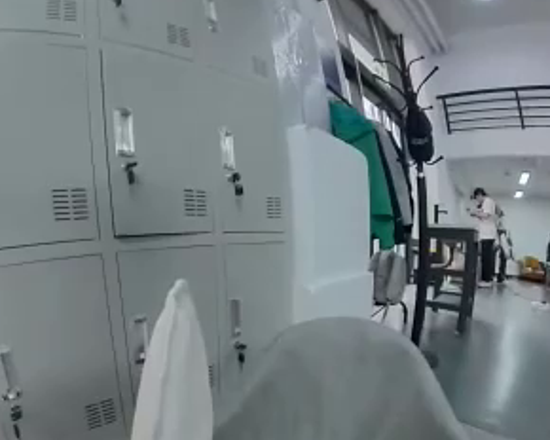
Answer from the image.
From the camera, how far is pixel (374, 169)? 69.3 in
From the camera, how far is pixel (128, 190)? 22.1 in
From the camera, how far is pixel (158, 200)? 24.2 in
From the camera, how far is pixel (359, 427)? 17.4 in
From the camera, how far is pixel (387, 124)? 168.4 in
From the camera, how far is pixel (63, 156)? 18.3 in
